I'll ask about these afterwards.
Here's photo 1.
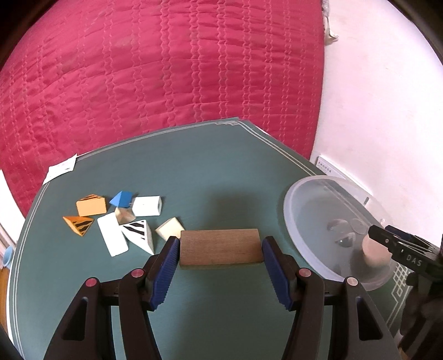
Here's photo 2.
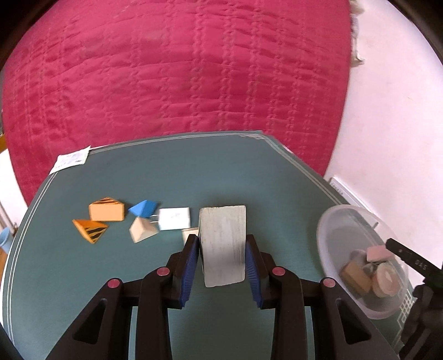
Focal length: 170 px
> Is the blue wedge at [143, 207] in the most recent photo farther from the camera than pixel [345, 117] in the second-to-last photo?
no
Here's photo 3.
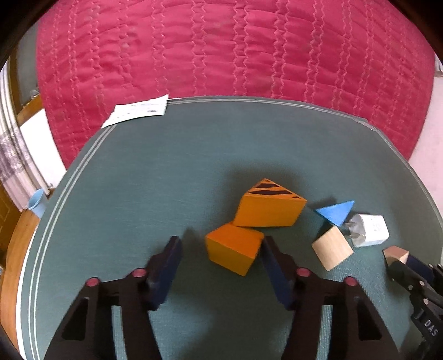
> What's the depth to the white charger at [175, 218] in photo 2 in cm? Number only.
23.6
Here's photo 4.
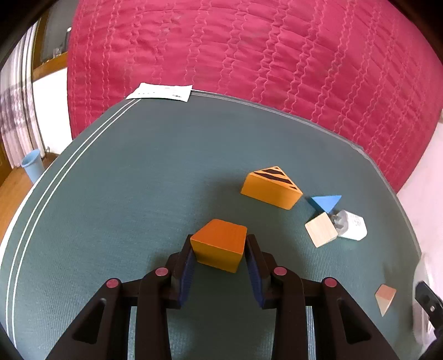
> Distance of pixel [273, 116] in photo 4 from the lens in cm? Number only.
38.0
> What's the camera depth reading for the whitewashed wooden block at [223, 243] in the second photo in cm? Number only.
10.8
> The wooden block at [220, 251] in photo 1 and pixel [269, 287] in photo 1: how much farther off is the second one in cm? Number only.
6.7
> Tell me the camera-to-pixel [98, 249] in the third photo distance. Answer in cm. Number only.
12.3
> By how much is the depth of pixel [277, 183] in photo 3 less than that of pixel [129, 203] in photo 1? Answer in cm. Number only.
8.4
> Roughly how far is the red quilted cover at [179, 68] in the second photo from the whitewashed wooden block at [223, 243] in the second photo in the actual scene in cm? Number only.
55.1
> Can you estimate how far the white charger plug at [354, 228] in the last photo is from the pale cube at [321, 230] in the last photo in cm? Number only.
5.4
